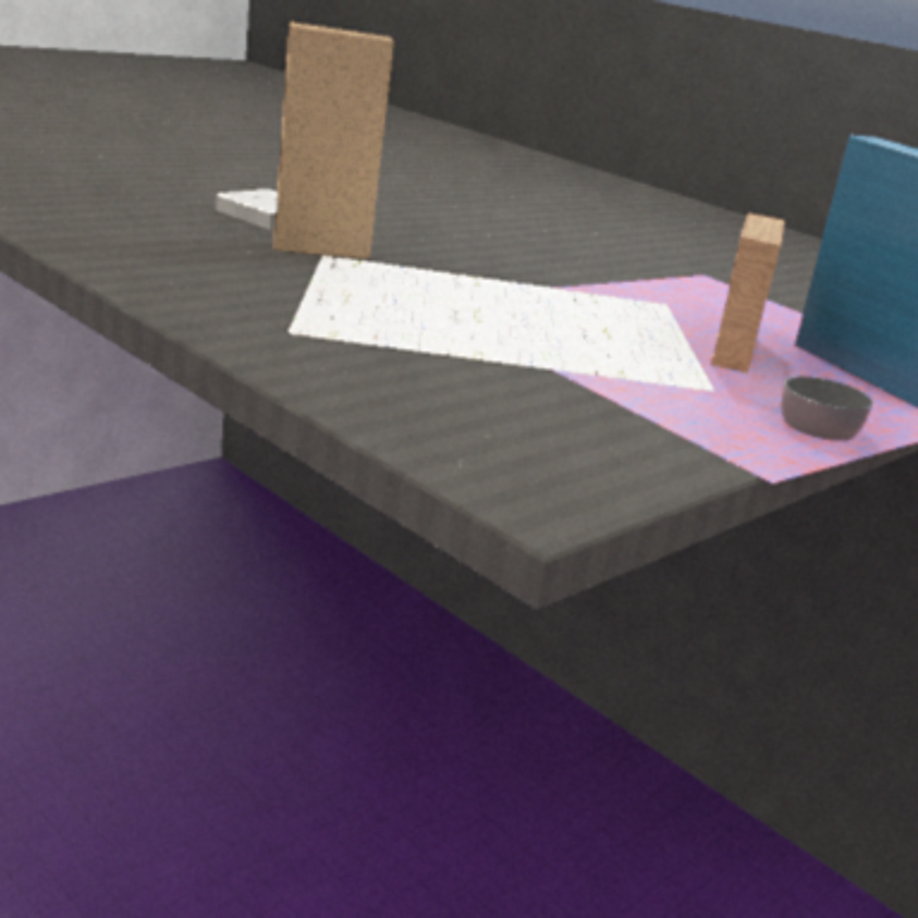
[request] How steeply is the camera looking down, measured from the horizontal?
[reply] About 24°
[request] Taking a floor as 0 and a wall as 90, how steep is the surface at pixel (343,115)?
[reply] About 90°
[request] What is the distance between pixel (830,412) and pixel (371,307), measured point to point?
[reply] About 344 millimeters
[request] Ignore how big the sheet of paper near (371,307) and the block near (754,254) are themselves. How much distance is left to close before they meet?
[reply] About 9 millimeters
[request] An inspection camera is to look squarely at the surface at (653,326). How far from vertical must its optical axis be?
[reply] About 0°
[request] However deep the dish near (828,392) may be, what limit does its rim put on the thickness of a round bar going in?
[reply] About 57 millimeters
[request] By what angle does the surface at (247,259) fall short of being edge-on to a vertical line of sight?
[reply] About 90°
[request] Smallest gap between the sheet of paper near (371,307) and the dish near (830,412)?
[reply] About 51 millimeters
